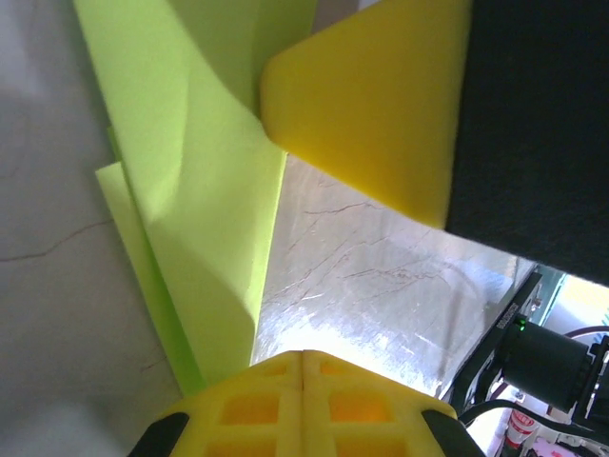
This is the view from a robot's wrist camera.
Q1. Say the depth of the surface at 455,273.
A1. approx. 20.5 centimeters

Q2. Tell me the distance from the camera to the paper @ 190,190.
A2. approx. 6.9 centimeters

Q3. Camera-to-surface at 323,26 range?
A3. approx. 8.1 centimeters

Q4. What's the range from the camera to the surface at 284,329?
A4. approx. 10.5 centimeters

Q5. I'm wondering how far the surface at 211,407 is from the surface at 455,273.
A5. approx. 17.3 centimeters

